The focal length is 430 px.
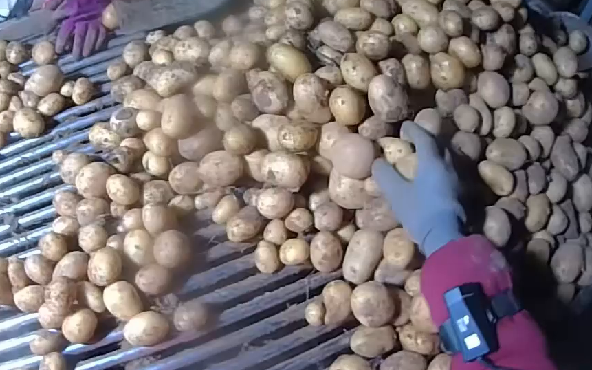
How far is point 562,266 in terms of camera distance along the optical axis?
0.53 meters

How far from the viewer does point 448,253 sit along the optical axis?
401 mm

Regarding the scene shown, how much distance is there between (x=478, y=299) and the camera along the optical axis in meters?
0.37

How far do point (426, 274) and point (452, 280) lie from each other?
0.112 ft

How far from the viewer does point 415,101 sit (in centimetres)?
57.4

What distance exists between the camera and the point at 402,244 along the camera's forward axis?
524mm

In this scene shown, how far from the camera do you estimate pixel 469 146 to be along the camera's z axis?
0.56 metres

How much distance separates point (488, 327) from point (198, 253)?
374 millimetres

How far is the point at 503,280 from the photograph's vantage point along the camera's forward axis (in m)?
0.38

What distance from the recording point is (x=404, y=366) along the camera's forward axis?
0.48 meters

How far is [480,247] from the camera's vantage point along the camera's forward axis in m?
0.39

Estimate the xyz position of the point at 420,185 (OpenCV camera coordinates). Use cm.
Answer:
(14.0, 0.1, 46.1)

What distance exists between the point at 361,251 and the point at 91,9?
69.3 cm

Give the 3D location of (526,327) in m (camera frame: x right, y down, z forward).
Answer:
(0.222, 0.129, 0.340)

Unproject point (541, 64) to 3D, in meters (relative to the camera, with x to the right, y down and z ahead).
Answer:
(0.453, -0.211, 0.652)
